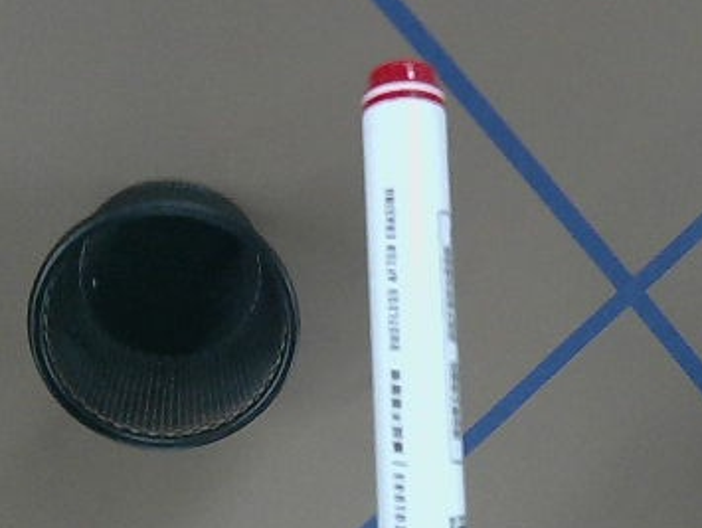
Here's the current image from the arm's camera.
[request] Camera distance of the point at <212, 107>? Measure in inches. Roughly is fine.
[reply] 16
[request] What distance is the point at <4, 319> from the camera at? Measure in inches. Roughly is fine.
[reply] 16
[request] the point at <360, 303> vs the point at <38, 323>, which is further away
[reply] point at <360, 303>
[request] From this vantage point, how far off is the point at <60, 12>? Measure in inches. Roughly is fine.
[reply] 15
[request] From where this photo was taken, how far away is the point at <289, 60>? Measure in inches. Roughly is fine.
[reply] 16
[request] What's the camera's distance to the point at <186, 38>? Measure in inches. Roughly is fine.
[reply] 16
